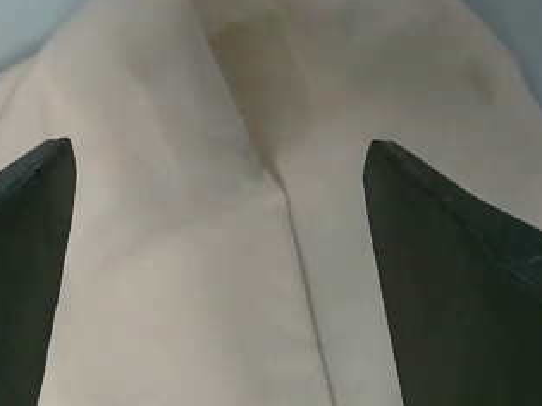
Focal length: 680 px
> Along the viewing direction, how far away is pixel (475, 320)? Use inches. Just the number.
3.5
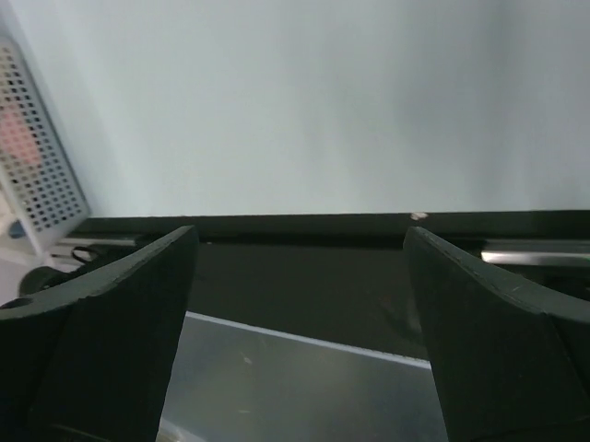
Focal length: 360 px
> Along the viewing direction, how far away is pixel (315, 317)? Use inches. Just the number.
14.9
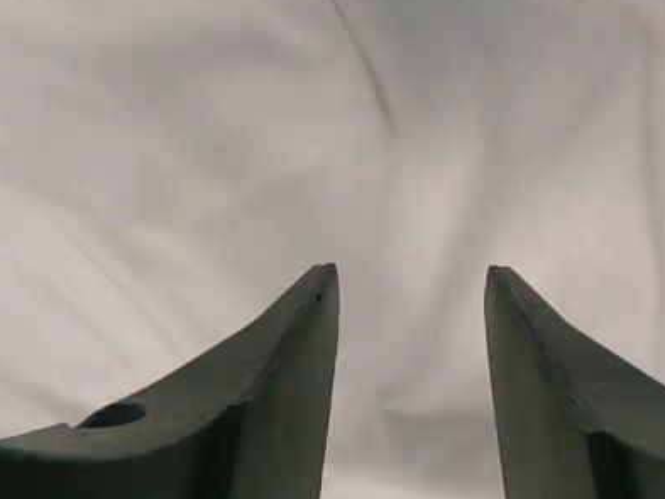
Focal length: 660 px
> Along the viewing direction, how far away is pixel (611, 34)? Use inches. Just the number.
6.8
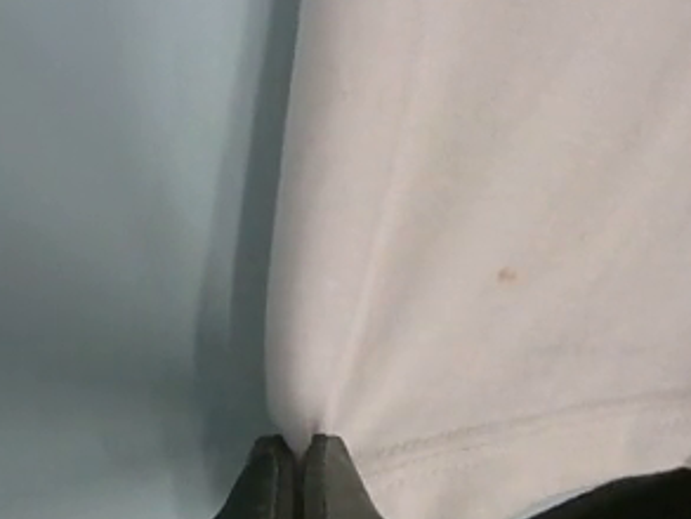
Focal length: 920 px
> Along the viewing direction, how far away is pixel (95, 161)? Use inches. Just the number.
4.9
